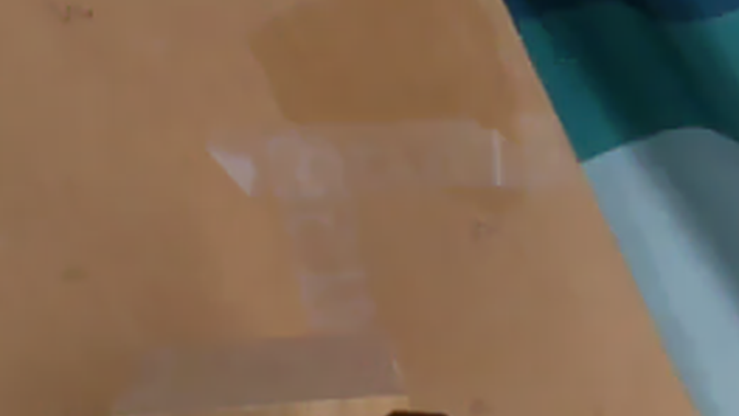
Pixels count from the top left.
Q1. Give the depth of point [658, 375] relative to the camera. (in centimetres)
A1. The depth is 36.8 cm.

Q2. How distant is point [642, 43] from point [82, 12]? (in centimetres)
A2. Just about 14.8 cm.

Q3. What's the depth of point [484, 344] in this frame? (in centimetres)
A3. It's about 36.0 cm away.

